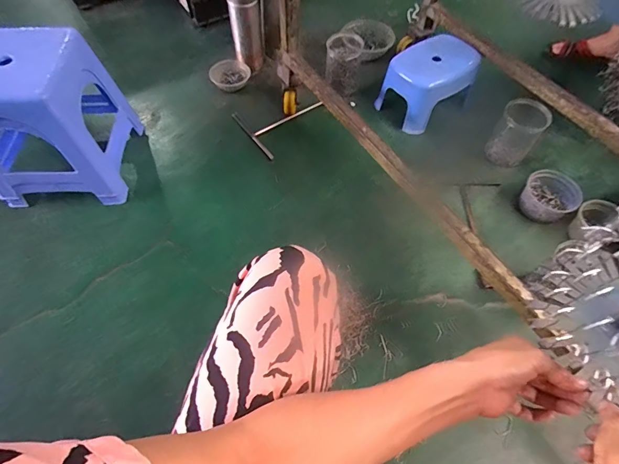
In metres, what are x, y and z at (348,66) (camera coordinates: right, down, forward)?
(0.112, -0.472, 1.062)

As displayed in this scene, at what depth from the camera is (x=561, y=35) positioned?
47.32 inches

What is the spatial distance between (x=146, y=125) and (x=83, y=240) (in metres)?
0.361

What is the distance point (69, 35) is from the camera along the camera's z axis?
2.448ft

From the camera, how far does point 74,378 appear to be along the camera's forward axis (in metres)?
0.684

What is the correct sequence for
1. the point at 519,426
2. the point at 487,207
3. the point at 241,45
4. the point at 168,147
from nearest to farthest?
the point at 519,426 → the point at 487,207 → the point at 168,147 → the point at 241,45

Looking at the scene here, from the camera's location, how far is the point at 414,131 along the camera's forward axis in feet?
3.381

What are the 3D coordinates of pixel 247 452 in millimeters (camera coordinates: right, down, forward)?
(-49, 176, 297)

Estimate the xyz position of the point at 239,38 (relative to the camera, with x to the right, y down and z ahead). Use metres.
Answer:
(-0.208, -0.573, 1.105)

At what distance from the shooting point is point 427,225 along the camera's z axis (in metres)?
0.864

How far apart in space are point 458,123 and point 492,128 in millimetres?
91

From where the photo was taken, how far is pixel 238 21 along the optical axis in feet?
3.473

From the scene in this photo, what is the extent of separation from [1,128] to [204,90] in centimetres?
56.0

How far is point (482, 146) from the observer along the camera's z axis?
98.5cm

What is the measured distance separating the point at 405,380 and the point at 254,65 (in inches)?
44.13

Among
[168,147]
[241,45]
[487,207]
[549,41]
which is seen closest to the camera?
[487,207]

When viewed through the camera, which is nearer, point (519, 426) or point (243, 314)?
point (243, 314)

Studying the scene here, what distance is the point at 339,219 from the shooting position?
2.935 ft

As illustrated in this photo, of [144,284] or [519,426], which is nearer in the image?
[519,426]

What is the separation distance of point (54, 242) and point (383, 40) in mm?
1103

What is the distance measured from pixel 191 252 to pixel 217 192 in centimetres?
17.1

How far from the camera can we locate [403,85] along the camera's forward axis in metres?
1.004

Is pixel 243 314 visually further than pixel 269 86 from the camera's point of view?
No
